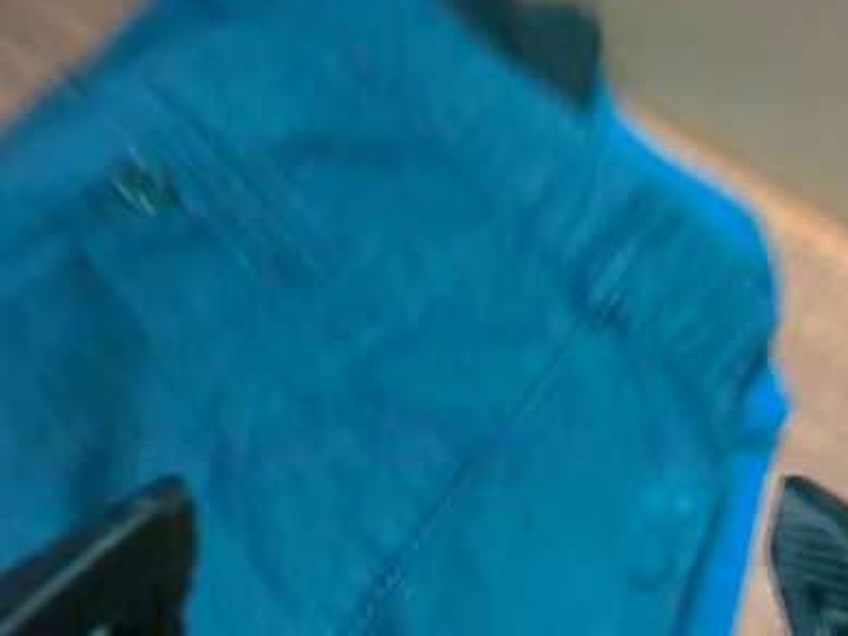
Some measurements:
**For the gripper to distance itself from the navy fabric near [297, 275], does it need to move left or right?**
right

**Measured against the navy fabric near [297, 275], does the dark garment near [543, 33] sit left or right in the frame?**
right

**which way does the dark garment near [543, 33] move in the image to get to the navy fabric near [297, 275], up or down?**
down

